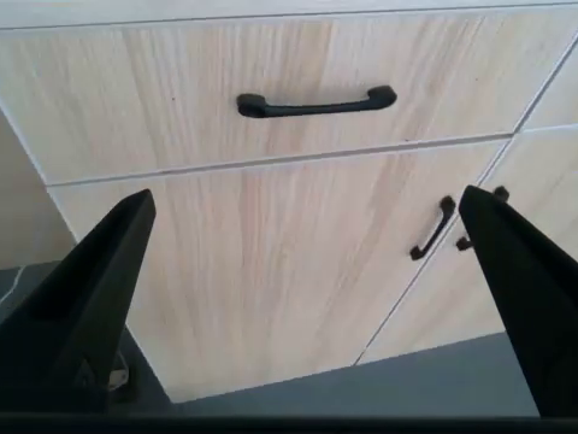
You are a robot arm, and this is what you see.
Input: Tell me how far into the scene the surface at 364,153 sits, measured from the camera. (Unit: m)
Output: 0.365 meters
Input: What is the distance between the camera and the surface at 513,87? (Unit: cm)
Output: 35.3 centimeters
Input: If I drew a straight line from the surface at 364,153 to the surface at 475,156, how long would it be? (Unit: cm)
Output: 15.3 centimeters
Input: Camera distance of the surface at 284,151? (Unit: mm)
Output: 328 millimeters
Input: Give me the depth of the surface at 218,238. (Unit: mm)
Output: 415 millimeters
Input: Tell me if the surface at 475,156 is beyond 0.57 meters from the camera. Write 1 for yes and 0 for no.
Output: 0
